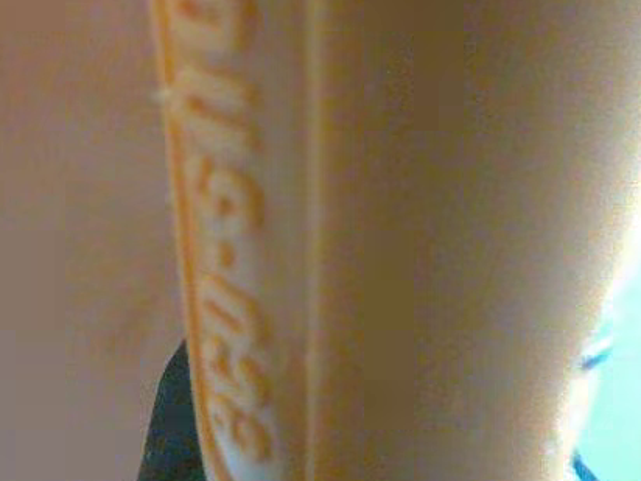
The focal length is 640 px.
<question>In three-dimensional space, how far apart are the pale orange moulded handle seen at (389, 189) and the spot at pixel (347, 399)?</question>
<answer>about 2.1 cm</answer>
<question>Estimate depth: the pale orange moulded handle seen at (389, 189).</question>
<answer>about 4.8 cm</answer>
<question>How far does the spot at pixel (235, 143) lie from the point of view of this shot?</question>
<answer>about 5.3 cm</answer>
<question>The spot at pixel (347, 399): more than 9 cm from the lens or not? Answer yes or no.</question>
<answer>no</answer>
<question>Is the spot at pixel (207, 220) more than 3 cm from where the picture was taken? Answer yes or no.</question>
<answer>yes</answer>
